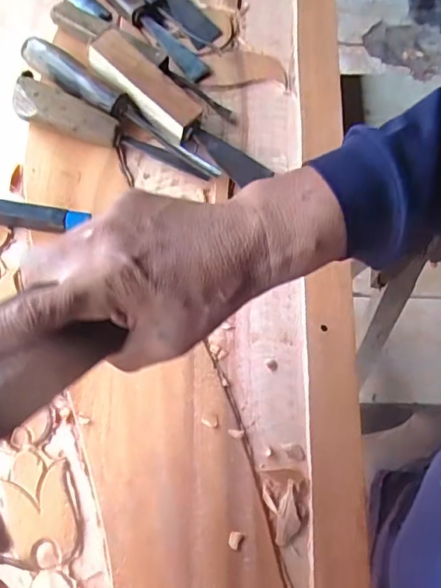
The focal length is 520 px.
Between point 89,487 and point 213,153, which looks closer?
point 89,487

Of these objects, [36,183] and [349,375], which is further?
[36,183]

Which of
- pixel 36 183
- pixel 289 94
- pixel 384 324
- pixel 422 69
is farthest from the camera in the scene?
pixel 422 69

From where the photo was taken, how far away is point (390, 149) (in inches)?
10.98

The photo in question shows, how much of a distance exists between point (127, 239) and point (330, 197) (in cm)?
11.0

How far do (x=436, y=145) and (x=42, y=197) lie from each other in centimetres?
35.5

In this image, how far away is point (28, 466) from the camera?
0.402 m

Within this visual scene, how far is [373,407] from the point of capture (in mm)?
1367

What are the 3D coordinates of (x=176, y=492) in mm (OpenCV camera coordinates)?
(-35, 156, 402)

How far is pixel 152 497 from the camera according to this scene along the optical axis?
400mm

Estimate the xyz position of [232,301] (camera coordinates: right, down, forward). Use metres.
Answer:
(0.006, 0.004, 0.284)

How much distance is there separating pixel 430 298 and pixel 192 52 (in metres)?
1.163

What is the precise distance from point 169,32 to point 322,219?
388 millimetres

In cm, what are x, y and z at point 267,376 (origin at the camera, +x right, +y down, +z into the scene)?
(4.0, 7.2, 45.0)

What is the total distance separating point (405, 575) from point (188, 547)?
0.153 metres

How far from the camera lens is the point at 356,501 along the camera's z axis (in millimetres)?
421

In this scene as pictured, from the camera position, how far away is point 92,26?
53.6 centimetres

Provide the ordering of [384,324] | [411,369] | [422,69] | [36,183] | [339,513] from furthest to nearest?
[422,69]
[411,369]
[384,324]
[36,183]
[339,513]

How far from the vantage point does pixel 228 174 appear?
1.697 ft

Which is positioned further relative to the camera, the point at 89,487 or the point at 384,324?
the point at 384,324

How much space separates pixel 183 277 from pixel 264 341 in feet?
0.680

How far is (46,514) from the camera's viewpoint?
1.284 feet

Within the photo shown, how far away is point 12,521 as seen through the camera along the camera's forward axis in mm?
386
